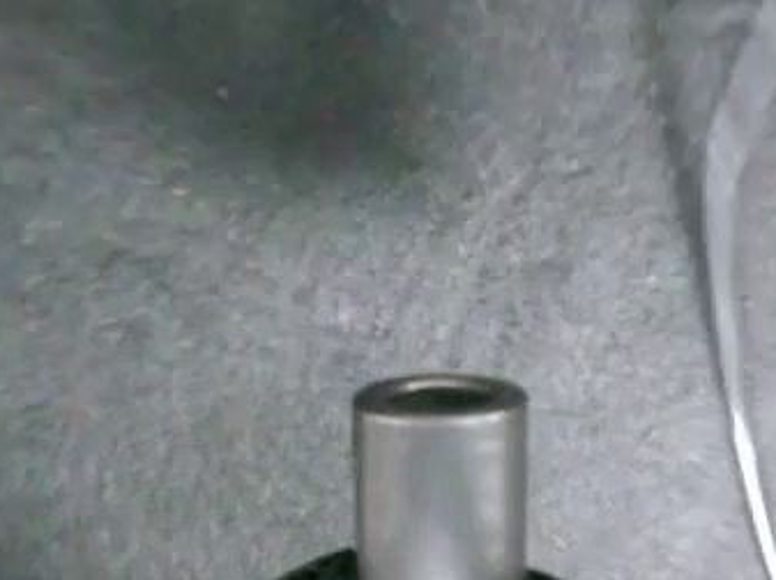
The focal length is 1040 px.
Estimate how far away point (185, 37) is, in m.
0.155
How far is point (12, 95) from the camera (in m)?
0.160
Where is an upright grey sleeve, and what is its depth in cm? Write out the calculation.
Location: (443, 537)
Edge pixels: (358, 554), (523, 554)
Apparent size = 523 - 358 = 165 px
Physical size ≈ 1.8 cm
Depth = focal length * physical size / apparent size = 1040 * 1.8 / 165 = 11.3 cm
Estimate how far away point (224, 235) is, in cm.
16.8
